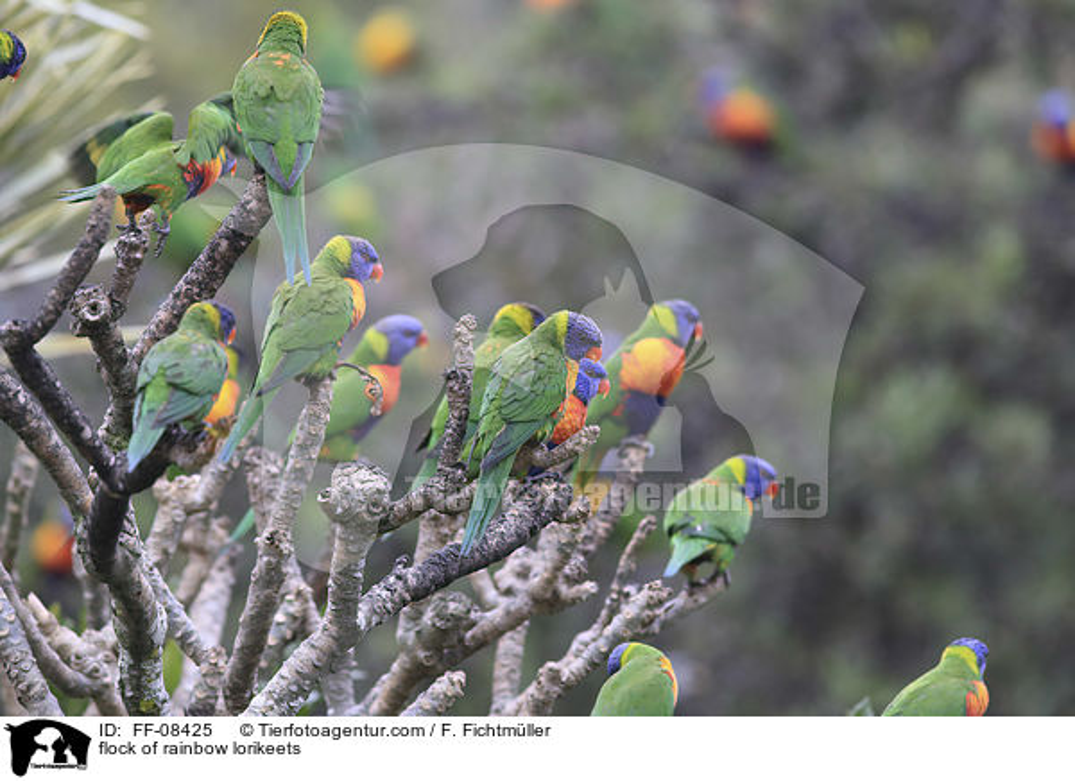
depth of the green-headed parrot near column 282, row 126
(Unit: feet)

About 5.2ft.

How far is the surface at column 468, row 441 from where the picture was taken (feet)?

Somewhere near 5.5ft.

what is distance of the surface at column 667, row 337 to the camera
(Unit: feet)

7.0ft or so.

Less than 10ft between the lens and the surface at column 260, row 452? (Y/N)

Y

